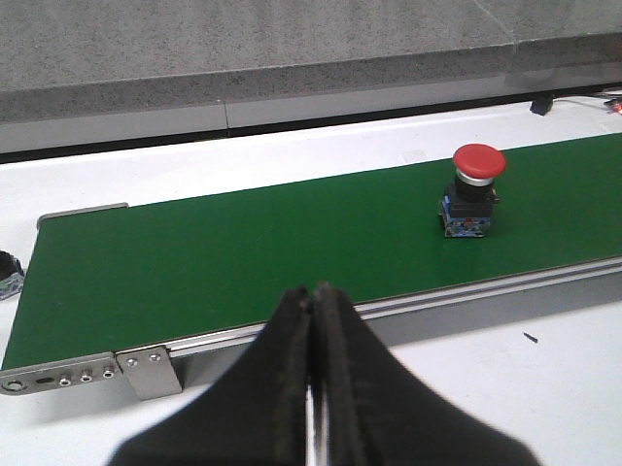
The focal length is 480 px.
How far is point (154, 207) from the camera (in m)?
0.432
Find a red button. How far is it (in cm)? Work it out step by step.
Pixel: (478, 160)
Opposite edges: (454, 161), (505, 161)
Size in pixels = 505 - 454 = 51 px
Actual size ~ 3.7 cm
Depth = focal length * actual size / size in pixels = 480 * 3.7 / 51 = 34.8 cm
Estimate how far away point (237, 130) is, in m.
0.624
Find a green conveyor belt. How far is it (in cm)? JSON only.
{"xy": [120, 279], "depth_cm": 37.5}
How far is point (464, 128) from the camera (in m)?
0.628
